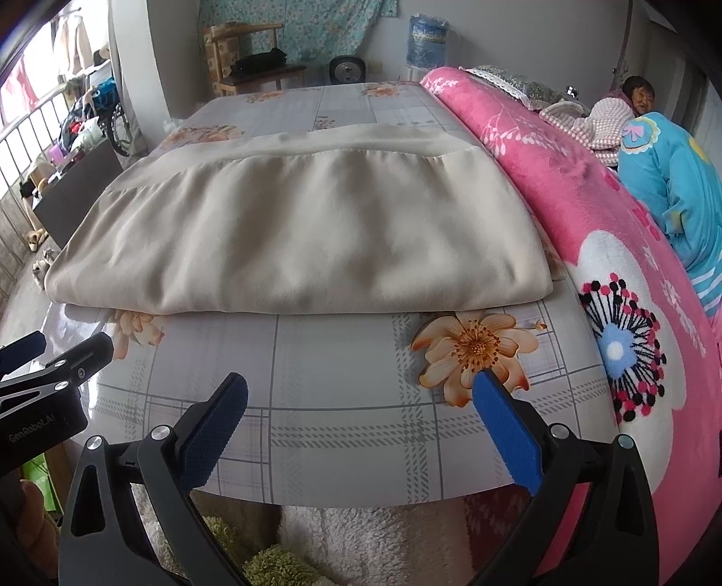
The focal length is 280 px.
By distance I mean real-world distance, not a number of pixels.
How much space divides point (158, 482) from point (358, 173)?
9.72 inches

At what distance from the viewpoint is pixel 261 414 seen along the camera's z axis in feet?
0.502

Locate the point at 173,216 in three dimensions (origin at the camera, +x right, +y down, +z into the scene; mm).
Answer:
(-177, -79, 215)

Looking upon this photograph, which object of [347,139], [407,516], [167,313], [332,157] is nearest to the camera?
[407,516]

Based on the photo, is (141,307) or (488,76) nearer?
(141,307)

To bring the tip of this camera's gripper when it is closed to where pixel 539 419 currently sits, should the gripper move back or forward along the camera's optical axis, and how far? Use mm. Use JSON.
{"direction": "back", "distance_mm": 59}

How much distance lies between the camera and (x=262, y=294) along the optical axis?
0.582ft

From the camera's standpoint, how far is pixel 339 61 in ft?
4.286

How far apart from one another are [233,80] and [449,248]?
58.61 inches

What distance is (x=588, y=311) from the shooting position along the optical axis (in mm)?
188

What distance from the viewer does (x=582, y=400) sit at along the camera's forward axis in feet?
0.452

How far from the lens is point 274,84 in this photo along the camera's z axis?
52.63 inches

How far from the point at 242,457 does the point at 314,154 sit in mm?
256

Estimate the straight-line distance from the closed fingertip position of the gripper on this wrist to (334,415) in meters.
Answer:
0.045

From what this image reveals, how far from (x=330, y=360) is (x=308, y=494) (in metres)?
0.087

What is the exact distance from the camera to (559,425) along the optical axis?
64 millimetres

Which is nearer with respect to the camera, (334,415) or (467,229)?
(334,415)

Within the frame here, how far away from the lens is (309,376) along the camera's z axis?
16.9 centimetres

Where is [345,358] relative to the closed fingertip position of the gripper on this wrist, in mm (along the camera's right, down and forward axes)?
(-9, 2, 47)

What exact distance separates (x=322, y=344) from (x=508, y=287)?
0.136 m

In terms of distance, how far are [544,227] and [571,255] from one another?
0.168ft

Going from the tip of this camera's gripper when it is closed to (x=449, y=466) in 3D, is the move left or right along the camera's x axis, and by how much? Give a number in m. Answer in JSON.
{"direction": "right", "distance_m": 0.053}

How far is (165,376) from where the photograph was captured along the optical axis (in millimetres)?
161

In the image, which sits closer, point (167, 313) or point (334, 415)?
point (334, 415)

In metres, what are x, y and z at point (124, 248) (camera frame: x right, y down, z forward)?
(-0.227, -0.049, 0.197)

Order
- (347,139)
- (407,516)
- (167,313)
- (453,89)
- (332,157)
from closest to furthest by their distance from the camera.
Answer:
1. (407,516)
2. (167,313)
3. (332,157)
4. (347,139)
5. (453,89)

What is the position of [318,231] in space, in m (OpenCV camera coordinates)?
(-0.029, -0.049, 0.200)
